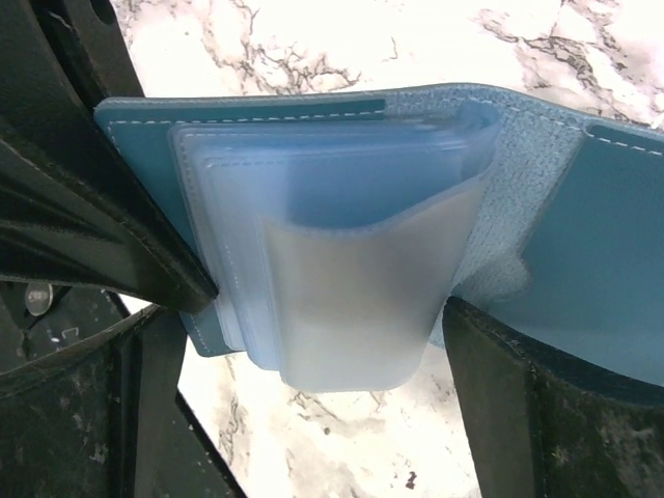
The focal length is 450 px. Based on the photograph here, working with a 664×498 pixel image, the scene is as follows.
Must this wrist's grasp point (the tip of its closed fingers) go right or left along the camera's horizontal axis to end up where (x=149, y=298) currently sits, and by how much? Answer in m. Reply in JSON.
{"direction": "left", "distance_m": 0.045}

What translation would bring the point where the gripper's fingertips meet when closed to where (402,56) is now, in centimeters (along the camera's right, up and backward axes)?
(4.7, 13.3, -11.7)

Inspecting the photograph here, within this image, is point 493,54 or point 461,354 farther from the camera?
point 493,54

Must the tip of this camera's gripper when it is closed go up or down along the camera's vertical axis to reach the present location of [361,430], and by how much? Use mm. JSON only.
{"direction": "down", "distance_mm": 83}

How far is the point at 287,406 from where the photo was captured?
271 millimetres

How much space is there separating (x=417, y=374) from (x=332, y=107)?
19.1 cm

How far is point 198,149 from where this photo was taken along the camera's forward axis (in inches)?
3.49

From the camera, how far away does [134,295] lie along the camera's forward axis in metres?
0.12

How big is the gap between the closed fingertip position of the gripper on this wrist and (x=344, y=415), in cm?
13.3

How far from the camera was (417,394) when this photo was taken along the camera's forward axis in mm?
244

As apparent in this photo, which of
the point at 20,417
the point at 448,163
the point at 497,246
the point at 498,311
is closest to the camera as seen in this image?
the point at 20,417

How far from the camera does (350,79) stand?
0.908 feet

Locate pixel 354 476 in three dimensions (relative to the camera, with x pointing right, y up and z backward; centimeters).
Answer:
(1.3, -12.9, -25.2)

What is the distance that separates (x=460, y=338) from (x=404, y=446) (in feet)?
0.46

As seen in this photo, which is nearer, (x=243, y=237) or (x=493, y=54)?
(x=243, y=237)

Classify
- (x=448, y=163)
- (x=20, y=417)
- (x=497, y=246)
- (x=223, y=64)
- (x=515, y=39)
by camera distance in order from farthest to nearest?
(x=223, y=64)
(x=515, y=39)
(x=497, y=246)
(x=448, y=163)
(x=20, y=417)

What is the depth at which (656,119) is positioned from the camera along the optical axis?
8.48 inches

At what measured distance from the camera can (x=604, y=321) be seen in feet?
0.43

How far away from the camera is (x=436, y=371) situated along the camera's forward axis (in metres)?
0.24

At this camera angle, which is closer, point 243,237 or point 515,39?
point 243,237

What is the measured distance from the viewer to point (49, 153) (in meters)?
0.08

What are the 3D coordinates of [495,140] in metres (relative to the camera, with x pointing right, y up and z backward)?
(0.033, 0.022, -0.092)

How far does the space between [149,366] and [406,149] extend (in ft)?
0.28

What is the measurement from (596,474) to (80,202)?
0.10 m

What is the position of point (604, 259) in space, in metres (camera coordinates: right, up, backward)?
(0.069, -0.003, -0.114)

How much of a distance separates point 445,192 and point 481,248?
0.03 metres

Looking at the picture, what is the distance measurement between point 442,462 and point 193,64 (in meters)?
0.30
